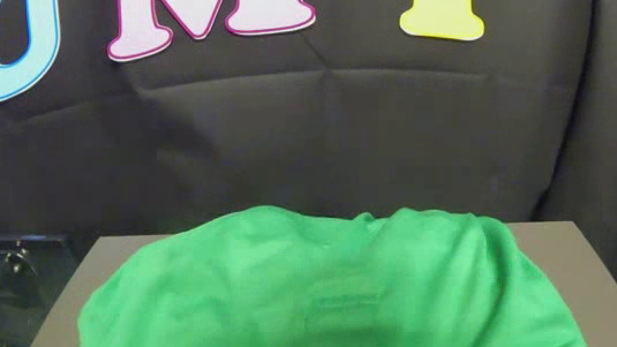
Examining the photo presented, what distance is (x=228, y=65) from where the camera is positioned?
617 mm

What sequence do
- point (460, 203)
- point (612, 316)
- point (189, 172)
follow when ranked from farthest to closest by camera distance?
point (460, 203) → point (189, 172) → point (612, 316)

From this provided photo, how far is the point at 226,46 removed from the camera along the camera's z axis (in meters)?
0.601

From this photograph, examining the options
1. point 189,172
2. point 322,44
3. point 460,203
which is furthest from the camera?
point 460,203

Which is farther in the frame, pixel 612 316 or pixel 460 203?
pixel 460 203

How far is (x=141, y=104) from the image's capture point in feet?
2.058

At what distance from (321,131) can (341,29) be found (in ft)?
0.710

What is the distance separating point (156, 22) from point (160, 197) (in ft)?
1.258

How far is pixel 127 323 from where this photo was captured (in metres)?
0.169

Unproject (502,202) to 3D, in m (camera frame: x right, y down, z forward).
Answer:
(0.420, 0.058, 0.747)

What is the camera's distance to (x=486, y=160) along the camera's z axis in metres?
0.708

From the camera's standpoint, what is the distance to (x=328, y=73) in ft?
2.091

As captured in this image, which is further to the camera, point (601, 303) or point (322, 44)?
point (322, 44)

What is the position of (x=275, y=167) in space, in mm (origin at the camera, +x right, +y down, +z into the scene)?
(-63, -14, 708)

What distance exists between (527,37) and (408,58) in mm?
237

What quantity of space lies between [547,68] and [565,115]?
121 millimetres

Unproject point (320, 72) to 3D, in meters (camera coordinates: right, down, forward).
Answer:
(0.016, -0.203, 0.636)

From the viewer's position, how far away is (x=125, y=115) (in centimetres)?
63.2

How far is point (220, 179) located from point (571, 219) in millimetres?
723

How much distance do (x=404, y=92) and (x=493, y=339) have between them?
0.589m

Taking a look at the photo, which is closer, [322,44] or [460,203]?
[322,44]

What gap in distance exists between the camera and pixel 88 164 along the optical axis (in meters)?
0.662

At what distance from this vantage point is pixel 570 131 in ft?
2.092
